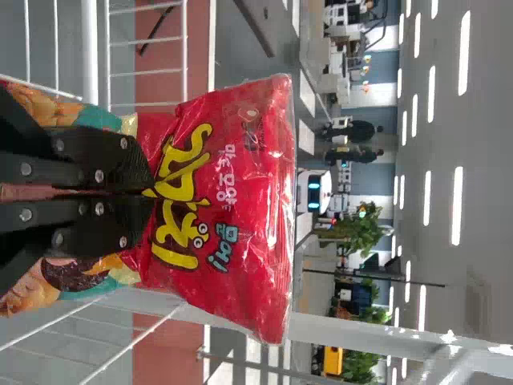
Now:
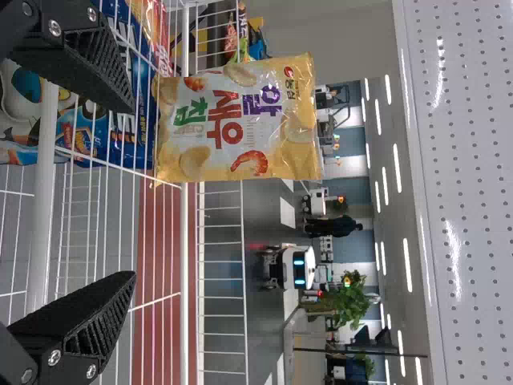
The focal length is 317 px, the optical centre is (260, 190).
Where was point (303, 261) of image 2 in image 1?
[318, 185]
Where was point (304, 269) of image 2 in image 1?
[319, 193]
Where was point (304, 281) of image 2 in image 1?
[318, 205]
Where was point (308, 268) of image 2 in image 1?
[323, 192]
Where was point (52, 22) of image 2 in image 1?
on the gripper
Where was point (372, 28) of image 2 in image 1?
out of view
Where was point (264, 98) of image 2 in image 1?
out of view
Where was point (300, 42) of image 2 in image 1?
out of view
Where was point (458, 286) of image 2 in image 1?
out of view
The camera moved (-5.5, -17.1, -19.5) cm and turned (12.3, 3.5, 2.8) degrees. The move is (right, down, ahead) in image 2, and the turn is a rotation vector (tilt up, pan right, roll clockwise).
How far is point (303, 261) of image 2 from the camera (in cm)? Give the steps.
In image 1: (318, 185)
Lens distortion: small
With the camera's turn undone = (318, 185) rotated by (-12.3, -3.5, -2.8) degrees = (300, 251)
Parallax in y = 251 − 261 = -10 px
Pixels from centre = 251 − 190 = 61 px
Depth = (focal length × move down − pixels from centre × move ahead) / parallax = (317 × (-17.1) − 61 × (-19.5)) / (-10) = (-5420.7 − (-1189.5)) / (-10) = -4231.2 / (-10) = 423.1 cm
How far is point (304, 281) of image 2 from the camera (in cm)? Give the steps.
In image 1: (318, 205)
Lens distortion: small
With the camera's turn undone = (318, 205) rotated by (-12.3, -3.5, -2.8) degrees = (302, 272)
Parallax in y = 272 − 281 = -9 px, too small to triangulate
Estimated depth ≈ 424.0 cm
